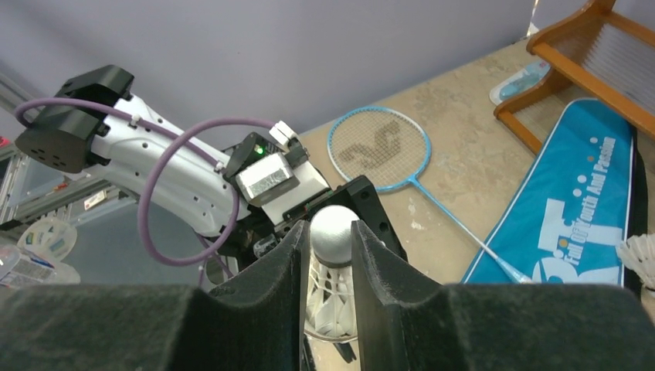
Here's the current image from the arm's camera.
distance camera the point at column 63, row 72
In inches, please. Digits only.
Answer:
23
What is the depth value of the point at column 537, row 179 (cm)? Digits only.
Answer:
56
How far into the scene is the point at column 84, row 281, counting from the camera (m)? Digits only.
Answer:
0.72
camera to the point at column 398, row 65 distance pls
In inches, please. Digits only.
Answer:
31
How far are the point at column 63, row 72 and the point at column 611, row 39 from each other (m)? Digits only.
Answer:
0.96
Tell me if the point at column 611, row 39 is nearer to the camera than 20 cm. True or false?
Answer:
false
